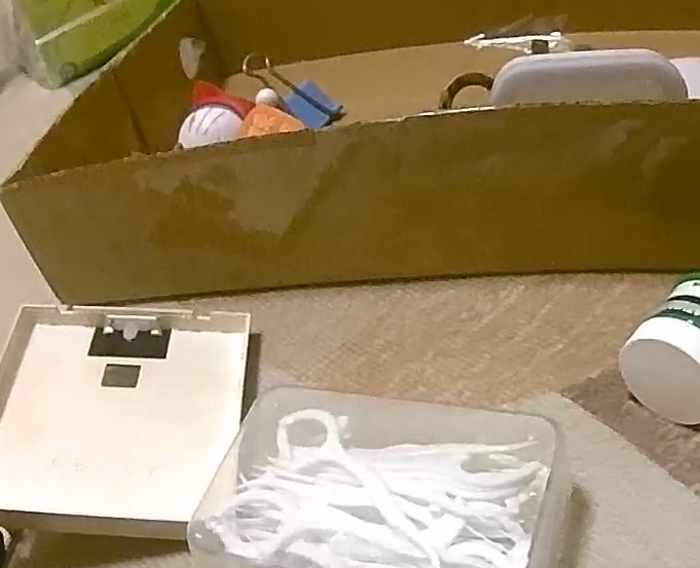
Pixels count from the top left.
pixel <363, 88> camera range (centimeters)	39.8
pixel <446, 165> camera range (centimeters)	23.1
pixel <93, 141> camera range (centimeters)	33.3
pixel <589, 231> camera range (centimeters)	23.6
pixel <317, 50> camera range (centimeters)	43.8
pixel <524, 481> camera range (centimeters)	16.4
